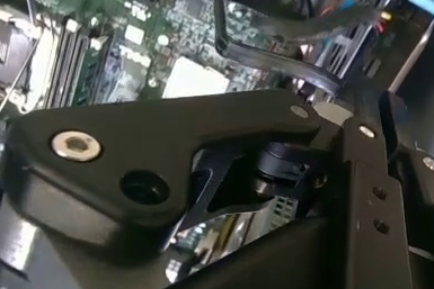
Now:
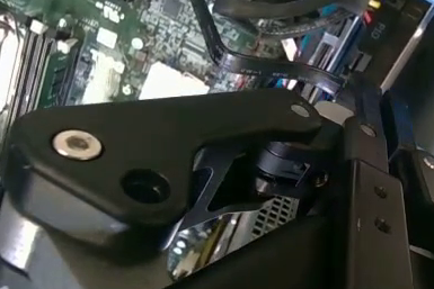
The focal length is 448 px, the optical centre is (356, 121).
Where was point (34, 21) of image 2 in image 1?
[69, 21]
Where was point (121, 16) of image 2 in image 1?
[147, 15]
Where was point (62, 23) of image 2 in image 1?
[94, 21]
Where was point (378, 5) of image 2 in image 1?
[389, 17]
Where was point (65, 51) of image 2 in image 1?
[98, 47]
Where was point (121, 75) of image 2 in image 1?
[147, 69]
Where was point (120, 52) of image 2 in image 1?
[146, 48]
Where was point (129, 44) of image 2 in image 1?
[155, 40]
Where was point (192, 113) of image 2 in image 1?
on the gripper
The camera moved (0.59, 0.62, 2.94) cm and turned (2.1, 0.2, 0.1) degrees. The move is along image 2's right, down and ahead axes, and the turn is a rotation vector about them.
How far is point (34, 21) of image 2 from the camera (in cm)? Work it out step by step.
Match in image 1: (69, 21)
Lens distortion: too large to triangulate
Estimated depth: about 31.1 cm
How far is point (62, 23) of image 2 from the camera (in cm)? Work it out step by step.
Match in image 1: (94, 21)
Lens distortion: too large to triangulate
Estimated depth: about 32.2 cm
